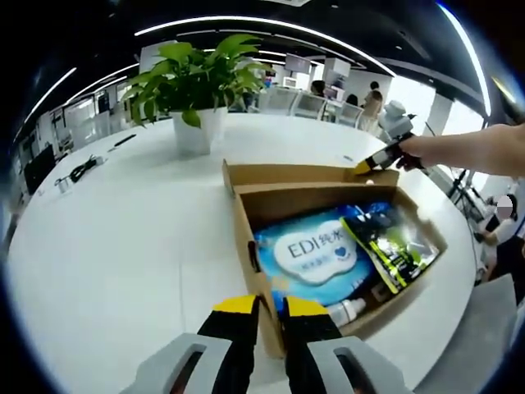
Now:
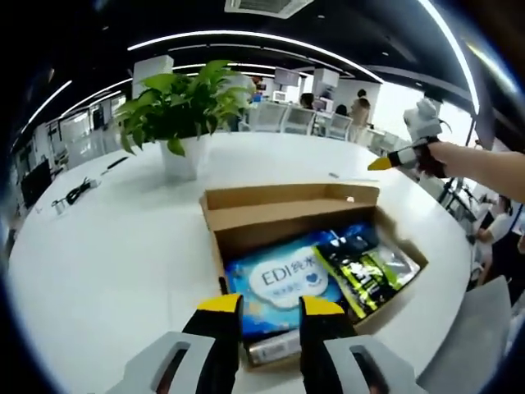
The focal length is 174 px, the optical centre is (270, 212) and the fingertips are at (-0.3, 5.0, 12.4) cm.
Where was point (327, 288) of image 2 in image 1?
[356, 263]
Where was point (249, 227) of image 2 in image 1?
[277, 194]
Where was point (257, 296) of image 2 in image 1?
[283, 270]
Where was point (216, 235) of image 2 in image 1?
[242, 200]
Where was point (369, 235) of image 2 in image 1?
[392, 214]
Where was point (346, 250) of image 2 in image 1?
[372, 226]
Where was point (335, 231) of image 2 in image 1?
[359, 207]
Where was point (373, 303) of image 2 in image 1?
[402, 279]
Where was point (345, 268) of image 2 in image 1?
[373, 243]
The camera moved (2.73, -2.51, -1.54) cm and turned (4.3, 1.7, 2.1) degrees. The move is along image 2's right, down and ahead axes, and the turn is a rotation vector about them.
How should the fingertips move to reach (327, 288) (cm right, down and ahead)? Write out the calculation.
In image 1: (356, 263)
Lens distortion: too large to triangulate
Depth ≈ 20.1 cm
Right of the camera ≈ 7.3 cm
Down from the camera ≈ 9.8 cm
Offset = (right, down, depth) - fingertips = (7.3, 9.8, 20.1) - (-0.3, 5.0, 12.4) = (7.6, 4.8, 7.7) cm
Between the fingers? no
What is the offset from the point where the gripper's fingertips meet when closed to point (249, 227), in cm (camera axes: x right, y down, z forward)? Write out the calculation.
In image 1: (277, 194)
Lens distortion: small
Without the rotation = (277, 194) rotated by (-4.3, -1.7, -2.1) degrees = (271, 207)
Shift in x = 271 - 249 = 22 px
Pixels from centre = 271 - 270 = 1 px
Depth = (focal length · move right - pixels from centre · move ahead) / shift = (174 · 2.73 - 1 · (-1.54)) / 22 = (475.02 - (-1.54)) / 22 = 476.56 / 22 = 21.7 cm
Right of the camera = (x - centre x) · depth / focal length = (249 - 270) · 21.7 / 174 = -2.6 cm
Down from the camera = (y - centre y) · depth / focal length = (227 - 212) · 21.7 / 174 = 1.9 cm
Offset = (right, down, depth) - fingertips = (-2.6, 1.9, 21.7) - (-0.3, 5.0, 12.4) = (-2.3, -3.1, 9.3) cm
Between the fingers? no
